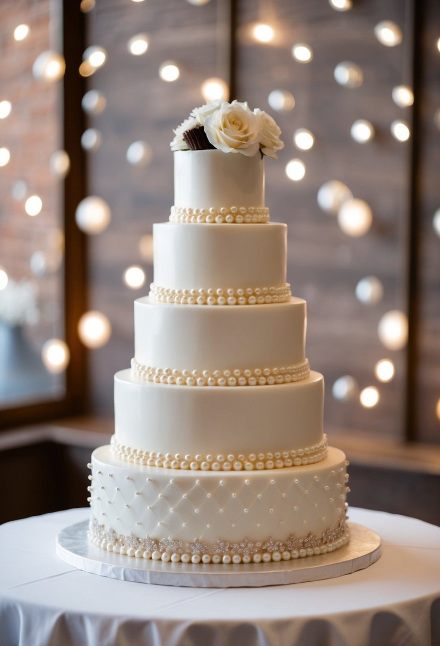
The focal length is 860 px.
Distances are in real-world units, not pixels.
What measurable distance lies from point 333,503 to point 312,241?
1881 mm

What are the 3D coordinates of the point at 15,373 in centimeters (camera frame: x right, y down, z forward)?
(-105, 26, 442)

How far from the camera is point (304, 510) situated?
7.21ft

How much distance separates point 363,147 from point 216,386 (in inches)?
75.9

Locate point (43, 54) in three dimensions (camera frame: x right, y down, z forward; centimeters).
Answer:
(-88, -133, 429)

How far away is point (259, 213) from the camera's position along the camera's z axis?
2.35 meters

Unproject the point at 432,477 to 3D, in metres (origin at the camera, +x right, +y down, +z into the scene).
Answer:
(0.86, 0.63, 3.49)

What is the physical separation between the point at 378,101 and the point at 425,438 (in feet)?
4.84

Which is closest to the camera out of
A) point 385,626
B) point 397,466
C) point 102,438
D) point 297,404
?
point 385,626

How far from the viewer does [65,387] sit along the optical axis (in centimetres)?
468

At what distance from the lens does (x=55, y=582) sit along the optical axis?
81.0 inches

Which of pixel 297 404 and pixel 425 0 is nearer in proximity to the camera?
pixel 297 404

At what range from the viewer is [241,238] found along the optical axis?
228cm

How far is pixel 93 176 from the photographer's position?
4.63 metres

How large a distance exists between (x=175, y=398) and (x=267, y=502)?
35 centimetres

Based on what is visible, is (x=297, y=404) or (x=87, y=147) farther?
(x=87, y=147)

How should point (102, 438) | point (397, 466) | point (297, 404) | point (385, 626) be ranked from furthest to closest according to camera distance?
point (102, 438), point (397, 466), point (297, 404), point (385, 626)

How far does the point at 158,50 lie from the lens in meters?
4.34

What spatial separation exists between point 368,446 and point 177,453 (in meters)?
1.72

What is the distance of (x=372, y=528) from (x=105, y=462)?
86cm

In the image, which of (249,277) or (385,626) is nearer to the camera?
(385,626)

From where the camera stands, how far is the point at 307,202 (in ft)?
13.0

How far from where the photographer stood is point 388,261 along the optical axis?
3764 mm
